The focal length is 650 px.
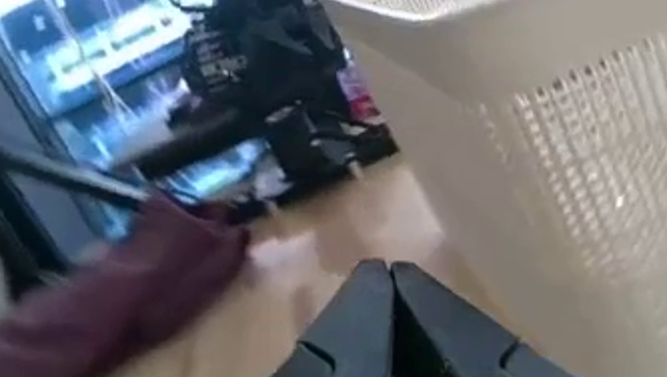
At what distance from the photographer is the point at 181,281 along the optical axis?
602mm

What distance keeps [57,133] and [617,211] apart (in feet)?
12.98

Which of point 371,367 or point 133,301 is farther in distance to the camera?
point 133,301

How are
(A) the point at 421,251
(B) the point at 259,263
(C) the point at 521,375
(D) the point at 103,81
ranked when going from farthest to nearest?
(D) the point at 103,81
(B) the point at 259,263
(A) the point at 421,251
(C) the point at 521,375

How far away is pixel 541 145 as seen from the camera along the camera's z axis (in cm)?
17.1

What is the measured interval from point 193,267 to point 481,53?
19.42 inches

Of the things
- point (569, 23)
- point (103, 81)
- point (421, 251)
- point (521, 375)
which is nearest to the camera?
point (521, 375)

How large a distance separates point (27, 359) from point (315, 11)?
1.313 feet

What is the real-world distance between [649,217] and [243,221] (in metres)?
0.64

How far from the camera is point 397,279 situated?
0.322 ft

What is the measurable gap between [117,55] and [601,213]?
12.583 feet

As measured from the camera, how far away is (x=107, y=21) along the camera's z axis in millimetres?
3668

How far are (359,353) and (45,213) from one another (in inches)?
123.93

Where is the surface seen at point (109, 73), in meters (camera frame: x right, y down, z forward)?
(-1.283, -0.662, 3.722)

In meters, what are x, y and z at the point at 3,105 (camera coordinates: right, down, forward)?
(-1.646, -0.416, 3.240)

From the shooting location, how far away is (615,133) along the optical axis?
0.551 ft

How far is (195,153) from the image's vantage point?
1.14 m

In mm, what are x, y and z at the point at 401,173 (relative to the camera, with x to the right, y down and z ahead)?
(74, -17, 701)

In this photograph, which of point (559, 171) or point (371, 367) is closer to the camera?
point (371, 367)

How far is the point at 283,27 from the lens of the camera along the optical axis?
0.62 meters

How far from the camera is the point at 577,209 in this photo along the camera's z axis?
0.18m

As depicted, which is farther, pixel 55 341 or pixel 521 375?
pixel 55 341

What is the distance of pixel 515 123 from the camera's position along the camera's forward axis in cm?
17.0
